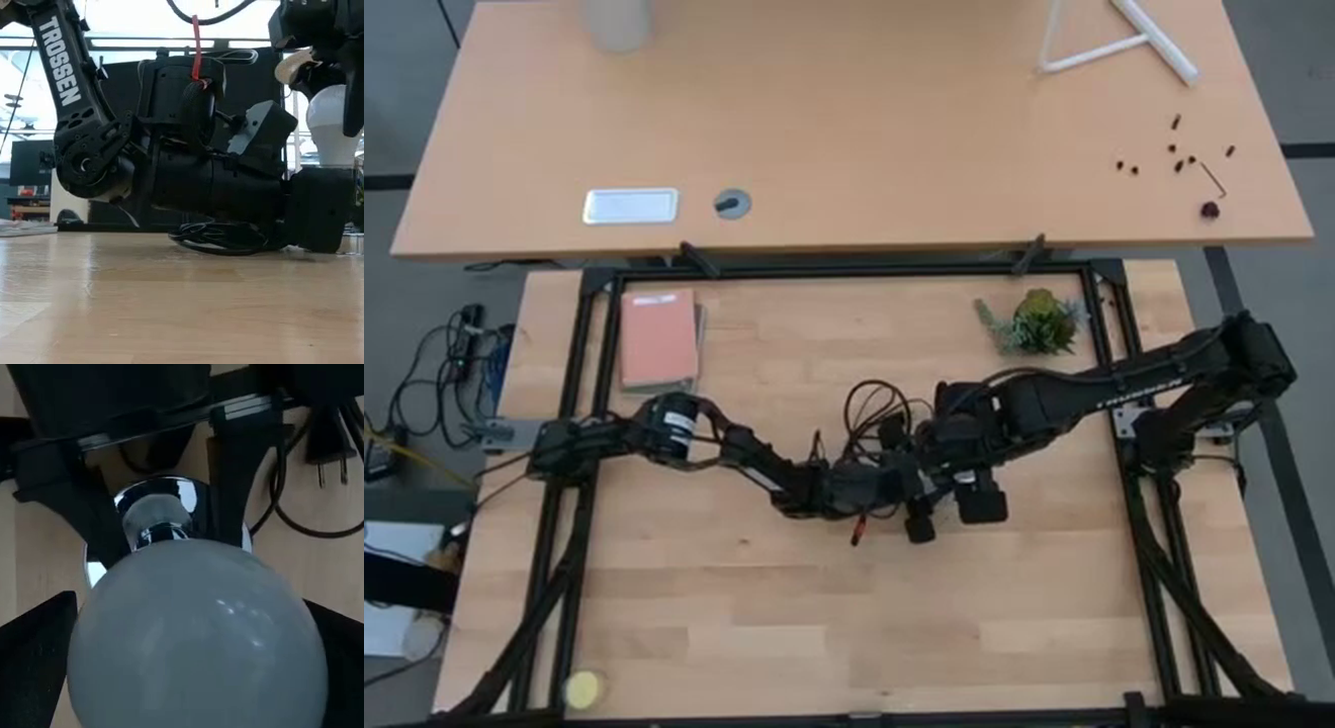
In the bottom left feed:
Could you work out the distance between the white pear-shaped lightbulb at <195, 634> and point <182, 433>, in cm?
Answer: I get 14cm.
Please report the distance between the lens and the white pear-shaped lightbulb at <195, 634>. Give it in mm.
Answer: The camera is 70mm from the white pear-shaped lightbulb at <195, 634>.
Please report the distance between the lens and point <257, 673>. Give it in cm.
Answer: Point <257, 673> sits about 7cm away.
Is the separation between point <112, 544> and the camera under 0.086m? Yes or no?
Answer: No.
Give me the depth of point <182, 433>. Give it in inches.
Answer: It's about 7in away.
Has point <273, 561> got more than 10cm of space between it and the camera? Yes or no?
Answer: Yes.
